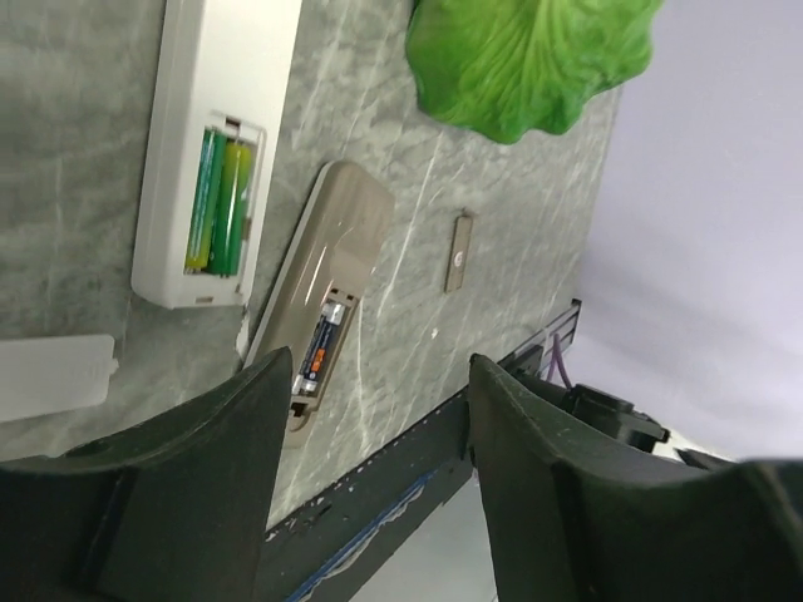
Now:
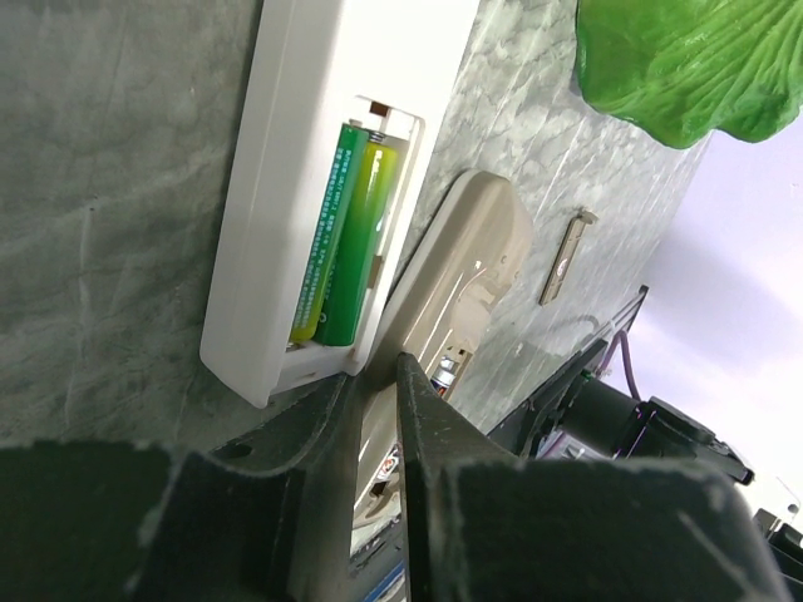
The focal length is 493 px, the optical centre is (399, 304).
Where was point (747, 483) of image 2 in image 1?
[665, 441]
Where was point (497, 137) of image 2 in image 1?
[357, 141]
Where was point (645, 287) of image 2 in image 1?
[577, 301]
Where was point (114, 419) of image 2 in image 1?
[80, 308]
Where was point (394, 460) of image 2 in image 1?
[303, 381]
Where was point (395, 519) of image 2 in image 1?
[337, 482]
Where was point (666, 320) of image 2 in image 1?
[602, 328]
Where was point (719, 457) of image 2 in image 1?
[640, 422]
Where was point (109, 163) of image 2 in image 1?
[72, 133]
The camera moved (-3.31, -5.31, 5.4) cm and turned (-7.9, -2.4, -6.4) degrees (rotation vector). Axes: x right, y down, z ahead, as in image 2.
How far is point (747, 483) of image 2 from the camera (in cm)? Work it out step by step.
Same point in image 1: (665, 441)
Lens distortion: small
With the camera's turn undone = (665, 441) rotated by (7.9, 2.4, 6.4) degrees = (670, 402)
Parallax in y = 402 − 483 = -81 px
Pixels from centre = 402 − 304 = 98 px
Depth = (focal length × move down − pixels from centre × move ahead) / parallax = (493 × (-5.31) − 98 × 5.4) / (-81) = (-2617.83 − 529.2) / (-81) = -3147.03 / (-81) = 38.9 cm
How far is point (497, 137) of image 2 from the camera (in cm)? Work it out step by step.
Same point in image 1: (357, 141)
Lens distortion: small
With the camera's turn undone = (357, 141) rotated by (7.9, 2.4, 6.4) degrees = (399, 59)
Parallax in x = 399 − 497 = -98 px
Pixels from centre = 399 − 399 = 0 px
Depth = (focal length × move right − pixels from centre × move ahead) / parallax = (493 × (-3.31) − 0 × 5.4) / (-98) = (-1631.83 − 0) / (-98) = -1631.83 / (-98) = 16.7 cm
